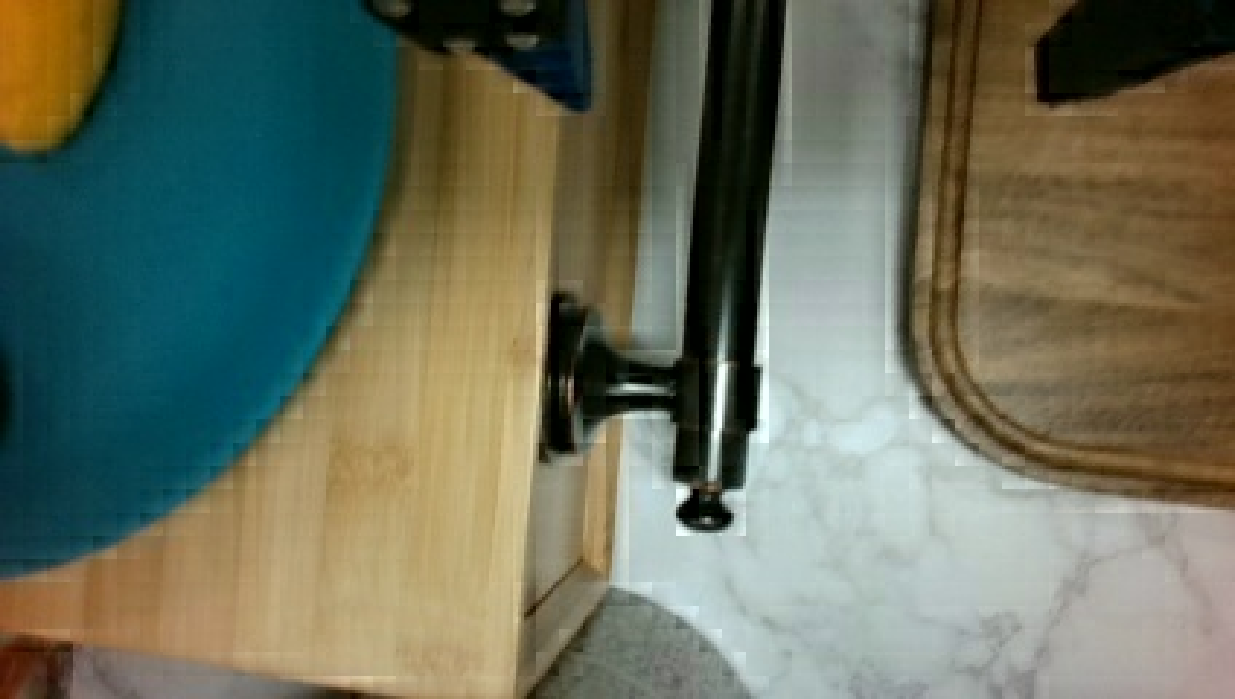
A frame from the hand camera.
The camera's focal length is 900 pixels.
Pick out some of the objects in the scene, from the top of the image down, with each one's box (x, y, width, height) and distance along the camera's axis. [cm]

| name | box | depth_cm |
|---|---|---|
| blue round plate | [0, 0, 396, 577] | 22.5 |
| brown wooden cutting board | [912, 0, 323, 498] | 30.3 |
| light wooden box | [0, 0, 652, 696] | 22.3 |
| orange object | [0, 0, 122, 154] | 20.5 |
| gray round mat | [533, 591, 216, 108] | 29.4 |

